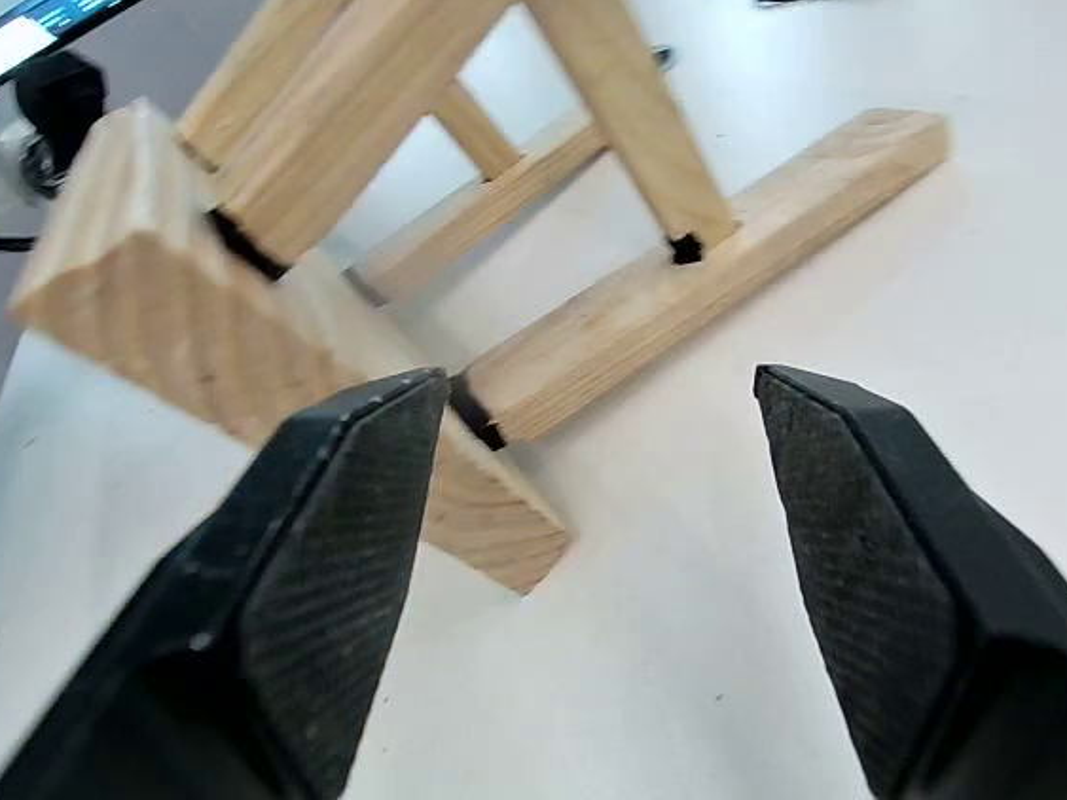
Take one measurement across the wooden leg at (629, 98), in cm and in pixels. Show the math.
True size ≈ 2.4 cm
Edge pixels: (595, 118), (663, 80)
Size in the image = √((663 − 595)² + (118 − 80)²) = 78 px
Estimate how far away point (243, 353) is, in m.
0.12
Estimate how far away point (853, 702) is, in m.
0.07
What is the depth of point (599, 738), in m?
0.14
